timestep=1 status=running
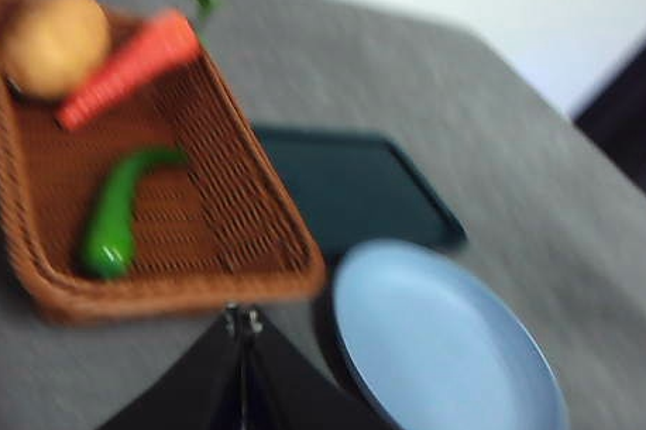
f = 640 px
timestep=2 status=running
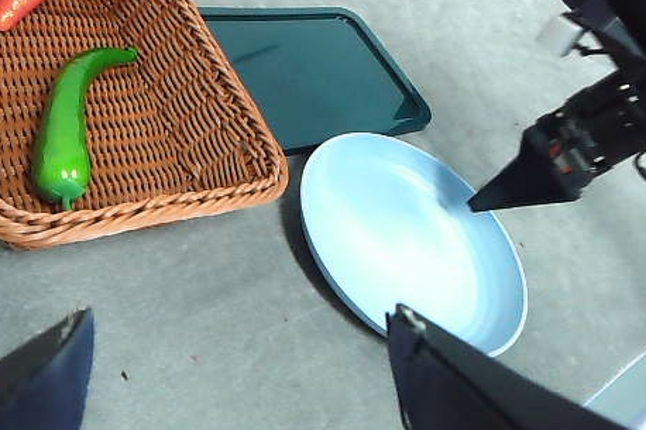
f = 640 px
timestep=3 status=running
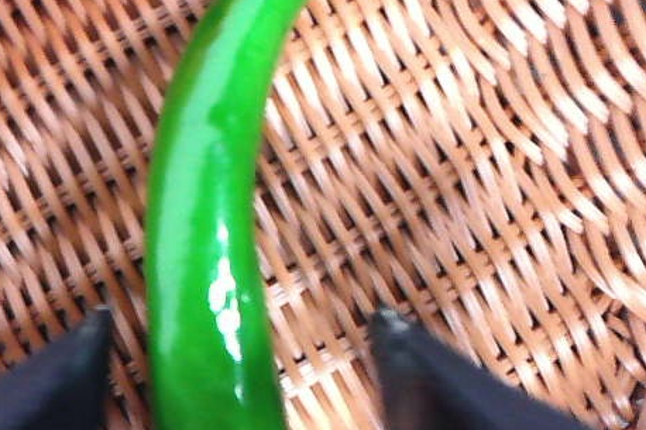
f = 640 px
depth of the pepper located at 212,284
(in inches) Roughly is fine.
5 inches.
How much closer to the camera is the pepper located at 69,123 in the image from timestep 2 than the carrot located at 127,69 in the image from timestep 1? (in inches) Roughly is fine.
5 inches.
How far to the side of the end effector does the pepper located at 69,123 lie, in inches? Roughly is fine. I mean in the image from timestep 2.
Left: 4 inches.
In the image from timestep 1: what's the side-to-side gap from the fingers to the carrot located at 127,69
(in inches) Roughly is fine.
Left: 4 inches.
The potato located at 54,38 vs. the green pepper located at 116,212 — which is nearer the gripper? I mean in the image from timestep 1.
The green pepper.
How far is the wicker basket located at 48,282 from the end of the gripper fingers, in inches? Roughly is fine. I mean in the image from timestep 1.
8 inches.
